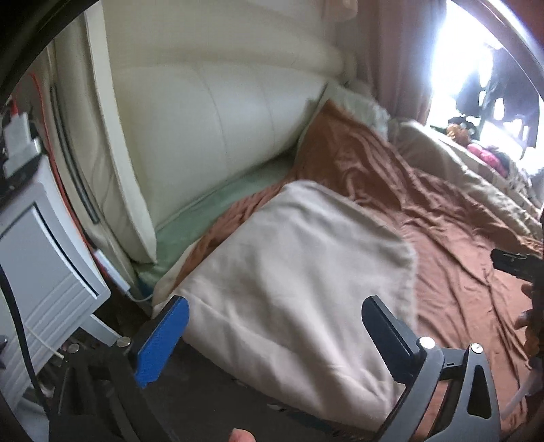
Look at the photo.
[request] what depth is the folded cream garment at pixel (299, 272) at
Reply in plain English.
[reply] I'd estimate 265 mm.
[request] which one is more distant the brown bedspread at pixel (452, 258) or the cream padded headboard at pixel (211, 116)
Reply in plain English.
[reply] The brown bedspread, it's more distant.
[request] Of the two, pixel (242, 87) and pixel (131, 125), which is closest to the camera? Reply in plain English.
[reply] Pixel (131, 125) is nearer the lens.
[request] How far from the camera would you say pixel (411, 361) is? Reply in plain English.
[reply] It's about 61 mm away.
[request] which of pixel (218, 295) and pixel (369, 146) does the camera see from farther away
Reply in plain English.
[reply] pixel (369, 146)
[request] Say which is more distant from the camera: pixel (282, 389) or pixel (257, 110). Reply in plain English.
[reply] The more distant is pixel (257, 110).
